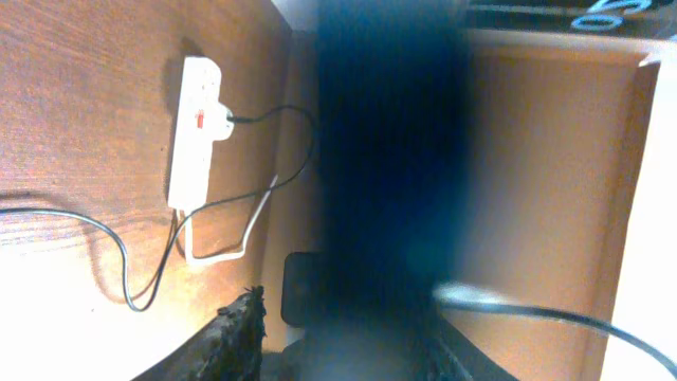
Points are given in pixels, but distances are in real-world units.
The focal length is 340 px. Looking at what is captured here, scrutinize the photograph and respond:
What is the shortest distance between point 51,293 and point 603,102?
95.7 cm

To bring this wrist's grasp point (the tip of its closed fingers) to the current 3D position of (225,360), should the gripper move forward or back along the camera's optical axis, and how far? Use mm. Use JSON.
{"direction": "back", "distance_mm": 26}

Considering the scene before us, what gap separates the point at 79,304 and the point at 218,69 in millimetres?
341

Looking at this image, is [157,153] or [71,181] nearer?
[71,181]

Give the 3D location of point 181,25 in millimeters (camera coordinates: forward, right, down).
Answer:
(441, -204, -214)

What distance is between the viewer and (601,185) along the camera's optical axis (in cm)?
71.2

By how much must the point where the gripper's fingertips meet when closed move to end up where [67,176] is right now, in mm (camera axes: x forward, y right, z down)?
(220, -251, -48)

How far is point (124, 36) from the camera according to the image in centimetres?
35.6

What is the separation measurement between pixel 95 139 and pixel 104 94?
0.150 ft

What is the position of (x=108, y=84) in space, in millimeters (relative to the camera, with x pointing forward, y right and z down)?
(346, -234, -109)

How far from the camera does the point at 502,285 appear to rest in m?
0.75

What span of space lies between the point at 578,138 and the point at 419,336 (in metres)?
0.81

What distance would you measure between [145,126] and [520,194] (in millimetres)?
714

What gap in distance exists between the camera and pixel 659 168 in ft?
2.22

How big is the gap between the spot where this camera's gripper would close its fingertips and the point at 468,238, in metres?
0.73

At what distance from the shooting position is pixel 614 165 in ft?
2.32

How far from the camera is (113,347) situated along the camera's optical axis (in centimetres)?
40.6

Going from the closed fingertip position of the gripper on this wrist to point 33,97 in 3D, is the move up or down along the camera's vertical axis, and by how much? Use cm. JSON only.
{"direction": "up", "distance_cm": 11.0}

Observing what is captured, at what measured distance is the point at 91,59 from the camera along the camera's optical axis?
1.057 feet

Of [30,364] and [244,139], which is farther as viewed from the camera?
[244,139]

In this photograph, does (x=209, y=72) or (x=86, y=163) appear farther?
(x=209, y=72)

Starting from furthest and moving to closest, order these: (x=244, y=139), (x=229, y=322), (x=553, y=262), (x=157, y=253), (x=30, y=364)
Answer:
(x=553, y=262), (x=244, y=139), (x=157, y=253), (x=30, y=364), (x=229, y=322)

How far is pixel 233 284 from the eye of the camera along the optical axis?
2.359 feet

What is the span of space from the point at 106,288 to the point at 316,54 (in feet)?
2.25

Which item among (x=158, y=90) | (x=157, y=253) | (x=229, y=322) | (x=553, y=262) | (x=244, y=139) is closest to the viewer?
(x=229, y=322)

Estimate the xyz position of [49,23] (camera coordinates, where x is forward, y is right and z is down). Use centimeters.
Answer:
(28.1, -23.9, -13.8)

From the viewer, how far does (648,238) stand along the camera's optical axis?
2.234ft
